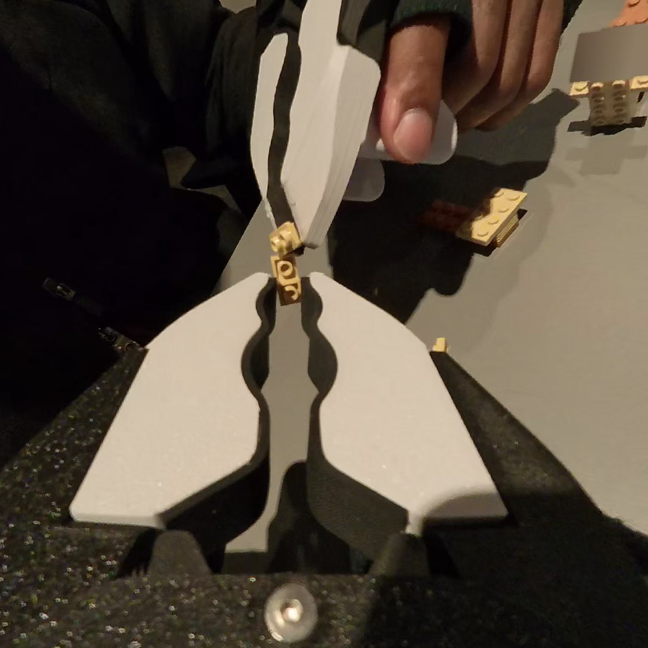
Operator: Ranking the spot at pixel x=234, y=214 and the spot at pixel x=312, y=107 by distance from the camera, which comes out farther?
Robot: The spot at pixel x=234, y=214.
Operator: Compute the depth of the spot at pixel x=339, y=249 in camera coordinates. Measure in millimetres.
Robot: 261 millimeters.
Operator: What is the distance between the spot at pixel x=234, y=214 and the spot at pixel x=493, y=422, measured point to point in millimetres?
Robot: 425 millimeters.
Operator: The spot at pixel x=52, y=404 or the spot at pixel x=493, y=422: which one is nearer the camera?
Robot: The spot at pixel x=493, y=422.
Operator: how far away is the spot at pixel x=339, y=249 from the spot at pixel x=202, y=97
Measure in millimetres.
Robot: 207 millimeters.
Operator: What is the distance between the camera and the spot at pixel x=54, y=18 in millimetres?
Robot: 258 millimeters.
